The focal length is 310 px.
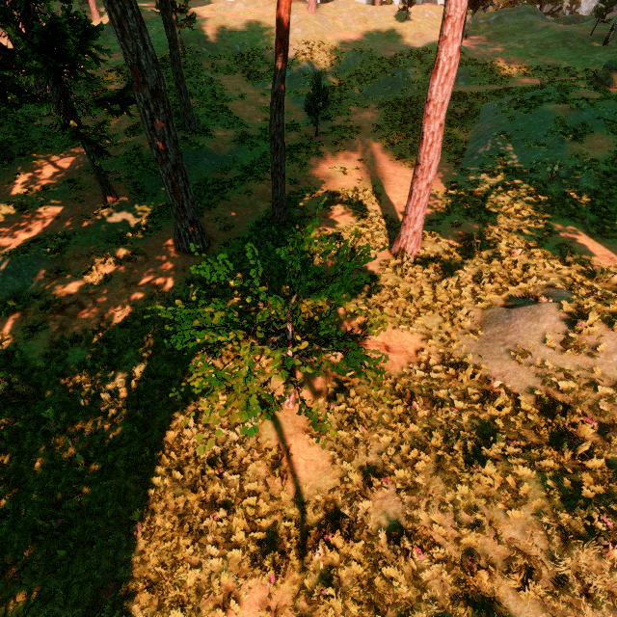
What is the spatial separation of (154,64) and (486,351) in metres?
12.3

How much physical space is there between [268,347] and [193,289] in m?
7.77

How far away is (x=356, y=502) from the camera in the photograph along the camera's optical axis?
6570mm

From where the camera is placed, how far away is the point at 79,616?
5652mm

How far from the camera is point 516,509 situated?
217 inches

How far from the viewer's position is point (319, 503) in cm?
677

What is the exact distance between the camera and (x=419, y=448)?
6805mm

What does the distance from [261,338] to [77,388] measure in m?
5.34

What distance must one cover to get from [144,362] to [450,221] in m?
13.2

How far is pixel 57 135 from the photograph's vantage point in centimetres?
1786

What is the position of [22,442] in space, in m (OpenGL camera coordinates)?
(-7.14, -3.33, -7.70)

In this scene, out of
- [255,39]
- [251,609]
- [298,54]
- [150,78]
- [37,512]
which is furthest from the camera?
[255,39]

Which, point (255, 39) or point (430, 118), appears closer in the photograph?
point (430, 118)

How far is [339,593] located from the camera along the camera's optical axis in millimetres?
5543

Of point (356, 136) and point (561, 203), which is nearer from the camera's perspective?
point (561, 203)

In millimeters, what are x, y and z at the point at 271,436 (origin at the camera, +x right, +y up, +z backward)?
(-954, -3282, -7926)

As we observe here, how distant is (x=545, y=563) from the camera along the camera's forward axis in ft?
16.3

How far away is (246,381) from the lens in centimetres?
423

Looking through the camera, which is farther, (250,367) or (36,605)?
(36,605)

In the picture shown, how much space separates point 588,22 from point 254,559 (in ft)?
180

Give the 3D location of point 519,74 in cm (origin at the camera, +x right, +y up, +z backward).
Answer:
(1801, 1999, -2638)

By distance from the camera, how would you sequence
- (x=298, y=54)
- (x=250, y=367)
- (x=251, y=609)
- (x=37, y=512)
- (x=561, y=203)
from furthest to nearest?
(x=298, y=54)
(x=561, y=203)
(x=37, y=512)
(x=251, y=609)
(x=250, y=367)

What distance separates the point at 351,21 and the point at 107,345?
1763 inches
